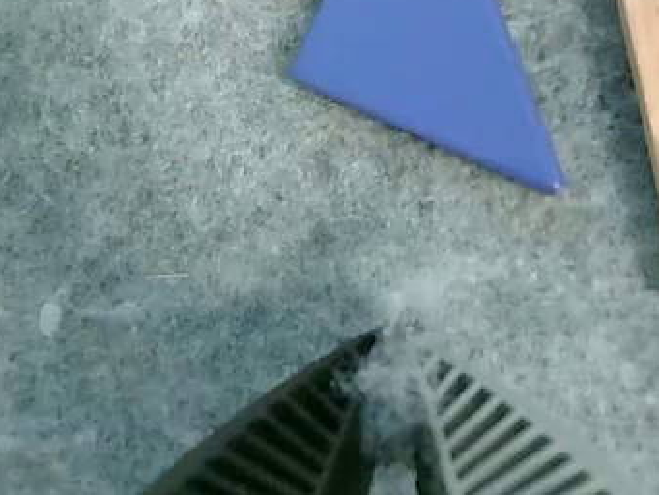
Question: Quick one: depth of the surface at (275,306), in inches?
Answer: 5.8 in

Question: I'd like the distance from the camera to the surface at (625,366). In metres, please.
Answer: 0.130 m

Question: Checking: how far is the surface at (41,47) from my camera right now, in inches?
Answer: 6.6 in

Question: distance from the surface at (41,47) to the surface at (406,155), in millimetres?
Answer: 73 mm

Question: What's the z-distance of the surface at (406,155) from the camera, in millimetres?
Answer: 144 mm

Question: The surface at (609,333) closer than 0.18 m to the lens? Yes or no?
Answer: yes

